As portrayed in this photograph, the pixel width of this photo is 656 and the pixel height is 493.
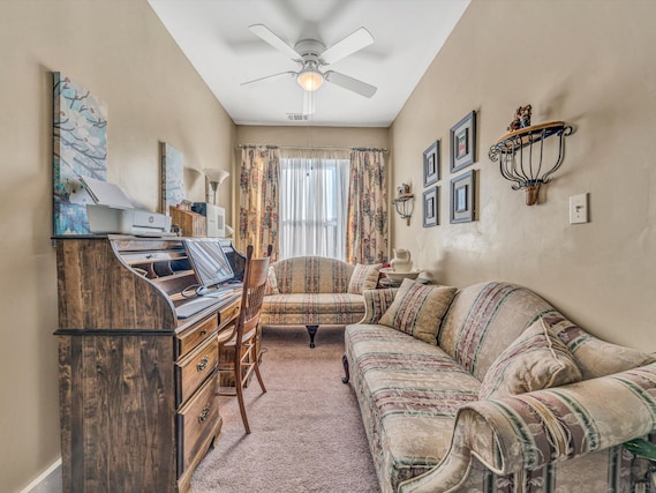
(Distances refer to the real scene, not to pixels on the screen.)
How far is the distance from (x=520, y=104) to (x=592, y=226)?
808 mm

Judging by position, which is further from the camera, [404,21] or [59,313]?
[404,21]

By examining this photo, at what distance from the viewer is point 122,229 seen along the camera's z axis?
135 centimetres

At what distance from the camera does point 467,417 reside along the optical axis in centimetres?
82

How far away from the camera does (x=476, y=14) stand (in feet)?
6.87

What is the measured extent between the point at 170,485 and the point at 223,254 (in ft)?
5.20

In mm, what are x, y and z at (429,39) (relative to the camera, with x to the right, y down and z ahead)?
(854, -1742, 2583)

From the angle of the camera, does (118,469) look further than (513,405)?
Yes

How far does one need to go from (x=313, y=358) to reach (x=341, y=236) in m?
1.95

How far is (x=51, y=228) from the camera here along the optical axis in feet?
4.40

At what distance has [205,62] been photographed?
2877 mm

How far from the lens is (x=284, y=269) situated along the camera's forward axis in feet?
13.3

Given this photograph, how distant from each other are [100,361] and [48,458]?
1.76ft

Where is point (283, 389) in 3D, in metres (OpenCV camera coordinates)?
(-0.36, 1.12, 2.38)

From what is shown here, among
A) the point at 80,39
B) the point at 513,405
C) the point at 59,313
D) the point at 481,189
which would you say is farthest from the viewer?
the point at 481,189

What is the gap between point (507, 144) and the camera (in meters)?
1.61

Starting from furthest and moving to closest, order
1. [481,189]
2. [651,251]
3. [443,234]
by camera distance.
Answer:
1. [443,234]
2. [481,189]
3. [651,251]

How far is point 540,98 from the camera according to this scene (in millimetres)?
1522

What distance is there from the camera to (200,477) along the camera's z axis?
59.2 inches

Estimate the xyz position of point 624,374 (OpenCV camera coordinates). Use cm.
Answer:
(87, 38, 91)

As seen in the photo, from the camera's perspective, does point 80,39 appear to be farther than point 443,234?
No

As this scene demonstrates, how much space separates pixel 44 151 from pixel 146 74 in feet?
3.77

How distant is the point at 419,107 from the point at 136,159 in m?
2.76
